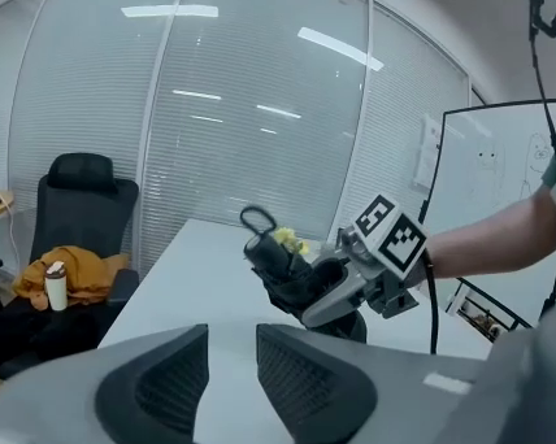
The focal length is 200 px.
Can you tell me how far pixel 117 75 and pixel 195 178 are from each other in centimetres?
72.3

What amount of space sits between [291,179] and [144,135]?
795 mm

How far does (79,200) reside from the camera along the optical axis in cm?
62.2

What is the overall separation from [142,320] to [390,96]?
62.49 inches

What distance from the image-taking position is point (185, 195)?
92.6 cm

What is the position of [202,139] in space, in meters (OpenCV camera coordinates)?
(-0.361, -0.417, 0.882)

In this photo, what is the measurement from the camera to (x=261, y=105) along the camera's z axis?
3.006ft

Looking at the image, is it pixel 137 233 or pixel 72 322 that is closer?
pixel 72 322

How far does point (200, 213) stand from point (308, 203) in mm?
592

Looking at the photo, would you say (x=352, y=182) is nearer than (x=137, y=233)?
No

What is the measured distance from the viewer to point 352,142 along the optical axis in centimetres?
108.7

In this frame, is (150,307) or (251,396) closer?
(251,396)

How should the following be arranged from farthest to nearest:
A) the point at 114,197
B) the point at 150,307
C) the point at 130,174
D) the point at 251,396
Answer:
the point at 130,174 > the point at 114,197 > the point at 150,307 > the point at 251,396

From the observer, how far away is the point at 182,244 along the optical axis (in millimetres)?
628

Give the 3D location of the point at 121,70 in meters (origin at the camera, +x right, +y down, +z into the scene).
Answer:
(-0.758, -0.821, 0.666)

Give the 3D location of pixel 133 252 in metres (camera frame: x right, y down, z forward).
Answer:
(-0.817, 0.173, 0.911)

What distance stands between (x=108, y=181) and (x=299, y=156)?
95.2cm

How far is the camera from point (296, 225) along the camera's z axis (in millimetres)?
1126

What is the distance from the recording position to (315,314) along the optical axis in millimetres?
238

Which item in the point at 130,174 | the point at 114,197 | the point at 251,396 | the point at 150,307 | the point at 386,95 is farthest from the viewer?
the point at 386,95

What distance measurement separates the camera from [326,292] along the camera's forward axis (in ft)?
0.838

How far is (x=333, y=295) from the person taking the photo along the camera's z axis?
0.799 feet

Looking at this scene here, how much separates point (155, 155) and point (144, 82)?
398 mm
